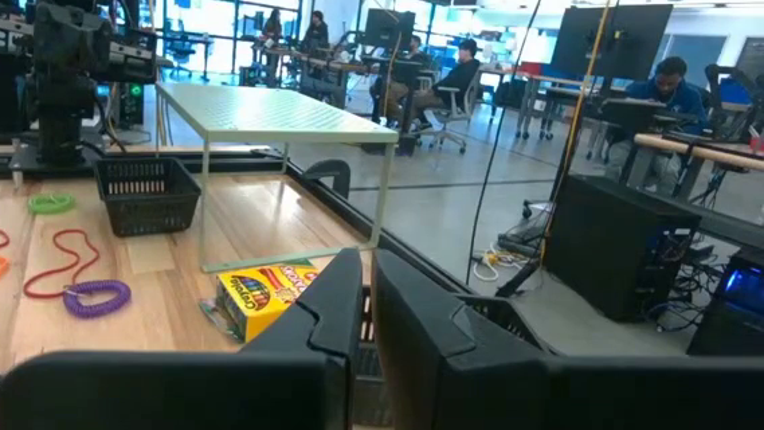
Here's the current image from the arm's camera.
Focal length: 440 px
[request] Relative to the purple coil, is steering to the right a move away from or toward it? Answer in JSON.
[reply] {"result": "away from"}
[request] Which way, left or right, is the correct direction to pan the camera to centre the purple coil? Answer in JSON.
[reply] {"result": "left"}
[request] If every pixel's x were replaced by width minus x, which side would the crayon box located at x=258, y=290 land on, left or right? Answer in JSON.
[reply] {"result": "right"}
